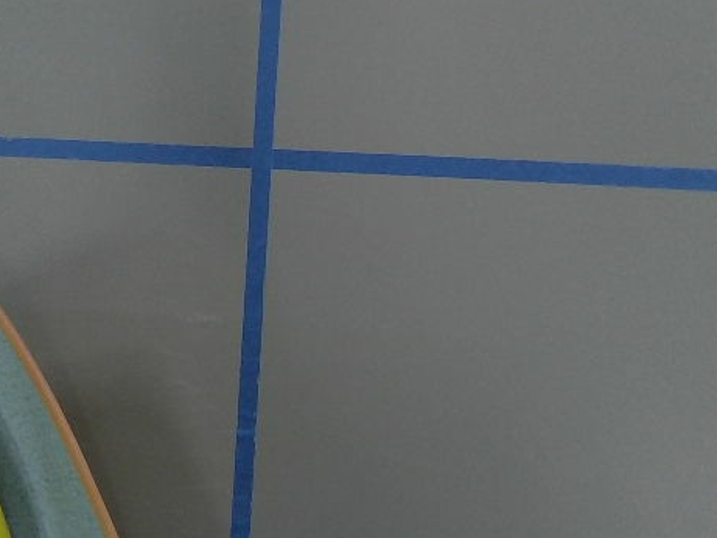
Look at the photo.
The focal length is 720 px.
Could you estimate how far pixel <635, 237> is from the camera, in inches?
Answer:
13.8 inches.
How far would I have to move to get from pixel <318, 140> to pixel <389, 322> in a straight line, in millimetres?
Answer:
97 millimetres.
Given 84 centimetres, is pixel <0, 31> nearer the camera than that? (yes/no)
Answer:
Yes.
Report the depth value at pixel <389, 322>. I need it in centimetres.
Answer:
35.9 centimetres.
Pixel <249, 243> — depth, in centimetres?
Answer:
36.2 centimetres.
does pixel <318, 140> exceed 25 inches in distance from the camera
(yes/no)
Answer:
No.
